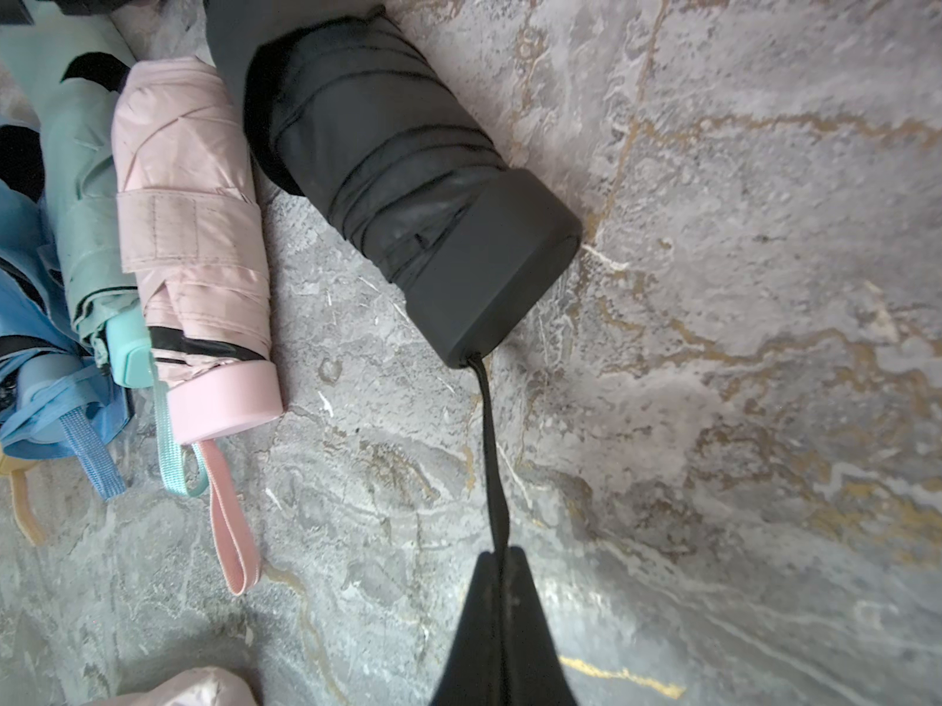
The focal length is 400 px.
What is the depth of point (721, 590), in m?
0.102
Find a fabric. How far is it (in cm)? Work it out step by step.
Position in the image: (194, 256)
Edges: (166, 60), (210, 369)
Span in pixels = √((210 - 166)² + (369 - 60)²) = 312 px
Real span ≈ 13.2 cm
Depth = focal length · real span / span in pixels = 400 · 13.2 / 312 = 16.9 cm
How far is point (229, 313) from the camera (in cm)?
16.9
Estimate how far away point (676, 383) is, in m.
0.108
